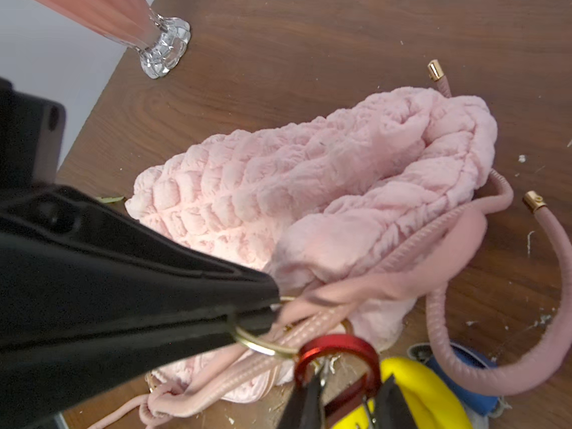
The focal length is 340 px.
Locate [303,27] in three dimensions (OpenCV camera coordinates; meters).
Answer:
(0.022, -0.205, 0.386)

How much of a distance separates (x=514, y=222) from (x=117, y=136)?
0.589 metres

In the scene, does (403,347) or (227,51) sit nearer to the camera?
(403,347)

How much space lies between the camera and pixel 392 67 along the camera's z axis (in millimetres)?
291

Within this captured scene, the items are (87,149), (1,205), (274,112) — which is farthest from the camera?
(87,149)

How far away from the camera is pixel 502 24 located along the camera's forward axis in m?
0.240

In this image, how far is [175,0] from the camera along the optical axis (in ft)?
2.147

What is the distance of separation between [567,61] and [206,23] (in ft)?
1.632

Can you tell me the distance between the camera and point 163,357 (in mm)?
102

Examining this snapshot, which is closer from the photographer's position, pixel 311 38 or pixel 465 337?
pixel 465 337

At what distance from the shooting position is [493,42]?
0.239 metres

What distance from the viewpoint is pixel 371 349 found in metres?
0.093

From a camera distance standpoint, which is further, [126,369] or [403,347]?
[403,347]

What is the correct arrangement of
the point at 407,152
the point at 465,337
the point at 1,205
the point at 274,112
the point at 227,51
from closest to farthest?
1. the point at 1,205
2. the point at 407,152
3. the point at 465,337
4. the point at 274,112
5. the point at 227,51

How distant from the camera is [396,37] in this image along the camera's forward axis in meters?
0.302

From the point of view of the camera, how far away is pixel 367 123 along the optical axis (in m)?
0.175

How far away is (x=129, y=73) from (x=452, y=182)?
691 millimetres

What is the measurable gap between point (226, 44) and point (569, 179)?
0.438 meters

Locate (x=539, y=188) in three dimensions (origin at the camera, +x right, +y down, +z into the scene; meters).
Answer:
(0.156, -0.015, 0.188)

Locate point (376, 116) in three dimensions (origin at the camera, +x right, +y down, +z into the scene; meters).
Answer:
(0.050, -0.049, 0.175)

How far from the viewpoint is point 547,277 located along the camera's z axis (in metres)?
0.174

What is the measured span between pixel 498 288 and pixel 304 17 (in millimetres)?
346

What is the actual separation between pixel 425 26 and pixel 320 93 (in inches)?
4.43
